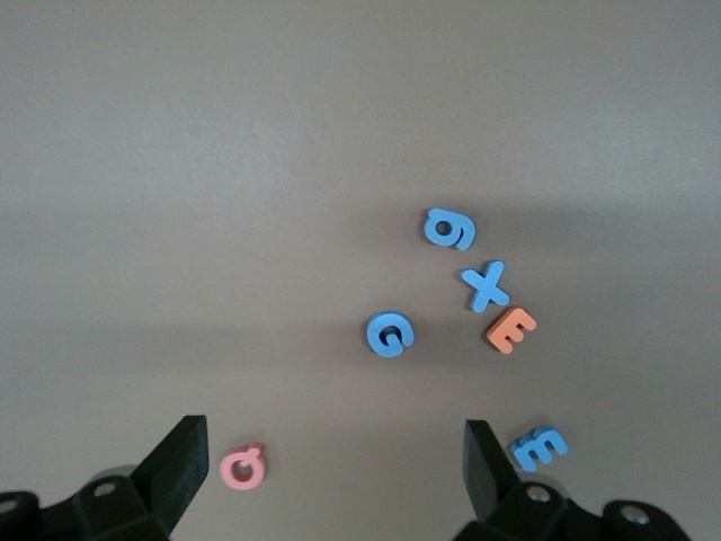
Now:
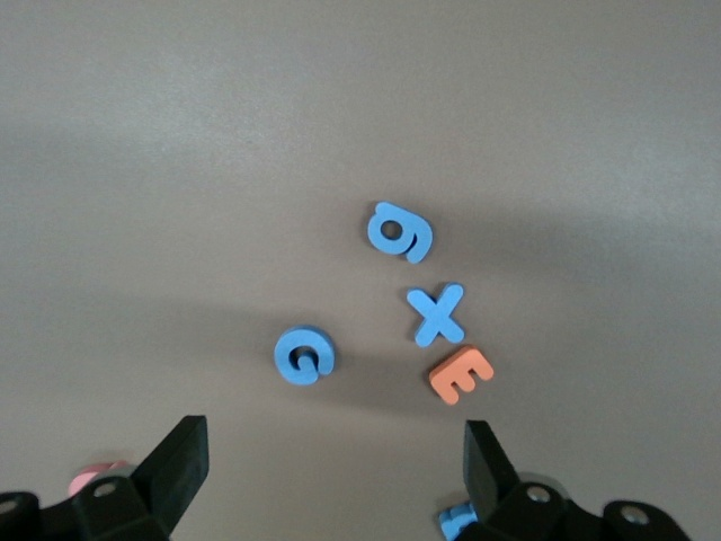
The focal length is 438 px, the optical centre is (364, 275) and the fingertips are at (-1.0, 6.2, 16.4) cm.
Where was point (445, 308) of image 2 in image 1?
[492, 280]
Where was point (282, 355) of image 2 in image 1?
[373, 336]
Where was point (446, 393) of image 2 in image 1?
[502, 345]
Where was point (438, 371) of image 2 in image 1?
[494, 329]
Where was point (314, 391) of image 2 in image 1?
[402, 360]
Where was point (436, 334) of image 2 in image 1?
[488, 301]
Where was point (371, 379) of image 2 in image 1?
[443, 343]
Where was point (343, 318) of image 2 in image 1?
[415, 300]
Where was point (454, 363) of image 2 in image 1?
[505, 321]
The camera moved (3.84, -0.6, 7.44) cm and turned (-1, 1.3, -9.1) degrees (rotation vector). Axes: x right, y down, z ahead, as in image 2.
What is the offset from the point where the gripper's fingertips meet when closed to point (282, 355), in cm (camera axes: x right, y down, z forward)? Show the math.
In image 1: (373, 336)
Lens distortion: small
Corrected for the turn = (373, 336) rotated by (1, -1.3, 9.1) degrees = (354, 328)
Shift in x = 354 - 282 = 72 px
Pixels from centre = 354 - 364 = -10 px
Depth = (focal length * move right - pixels from centre * move ahead) / shift = (438 * 3.84 - (-10) * 7.44) / 72 = (1681.92 - (-74.4)) / 72 = 1756.32 / 72 = 24.4 cm
Right of the camera = (x - centre x) * depth / focal length = (282 - 364) * 24.4 / 438 = -4.6 cm
Down from the camera = (y - centre y) * depth / focal length = (355 - 275) * 24.4 / 438 = 4.5 cm
Offset = (right, down, depth) - fingertips = (-4.6, 4.5, 24.4) - (-1.0, 6.2, 16.4) = (-3.6, -1.7, 8.0) cm
Between the fingers? no
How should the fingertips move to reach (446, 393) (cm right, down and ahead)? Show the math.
In image 1: (502, 345)
Lens distortion: small
Corrected for the turn = (502, 345) rotated by (1, -1.3, 9.1) degrees = (479, 357)
Shift in y = 357 - 393 = -36 px
Pixels from centre = 357 - 275 = 82 px
Depth = (focal length * move down - pixels from centre * move ahead) / shift = (438 * (-0.6) - 82 * 7.44) / (-36) = (-262.8 - 610.08) / (-36) = -872.88 / (-36) = 24.2 cm
Right of the camera = (x - centre x) * depth / focal length = (446 - 364) * 24.2 / 438 = 4.5 cm
Down from the camera = (y - centre y) * depth / focal length = (393 - 275) * 24.2 / 438 = 6.5 cm
Offset = (right, down, depth) - fingertips = (4.5, 6.5, 24.2) - (-1.0, 6.2, 16.4) = (5.5, 0.3, 7.8) cm
Between the fingers? no
